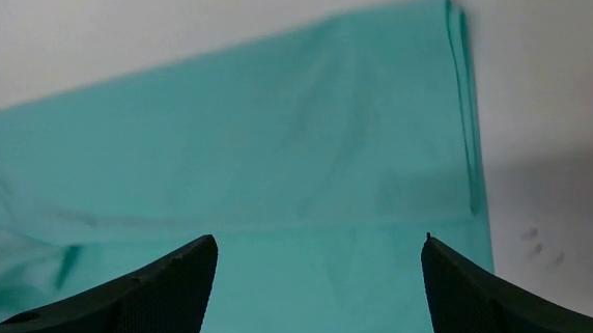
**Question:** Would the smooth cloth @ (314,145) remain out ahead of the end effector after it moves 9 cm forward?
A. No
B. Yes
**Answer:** B

